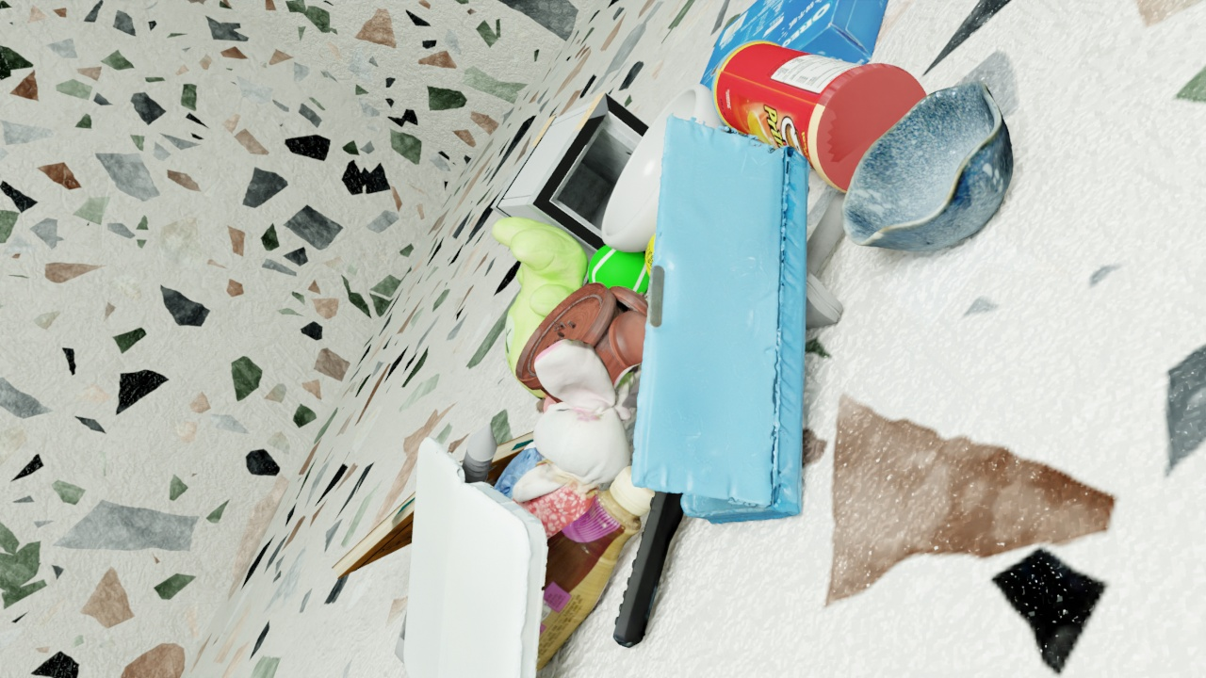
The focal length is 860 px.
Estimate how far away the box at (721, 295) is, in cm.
53.1
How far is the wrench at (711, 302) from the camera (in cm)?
68.9
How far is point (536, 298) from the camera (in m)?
0.871
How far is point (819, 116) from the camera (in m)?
0.625
